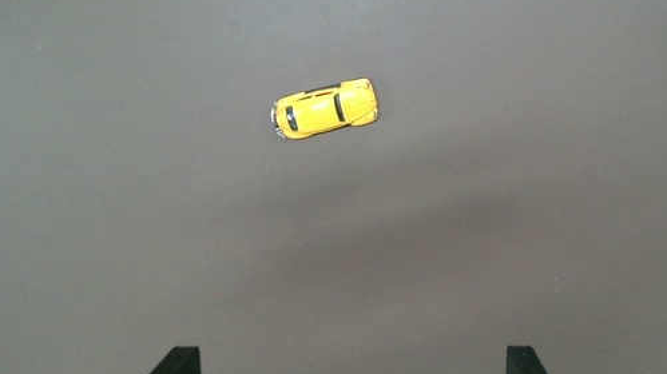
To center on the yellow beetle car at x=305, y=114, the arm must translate left.
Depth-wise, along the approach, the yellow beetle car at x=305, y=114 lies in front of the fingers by 15 inches.
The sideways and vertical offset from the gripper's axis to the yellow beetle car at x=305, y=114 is 3 inches to the left and 3 inches up.
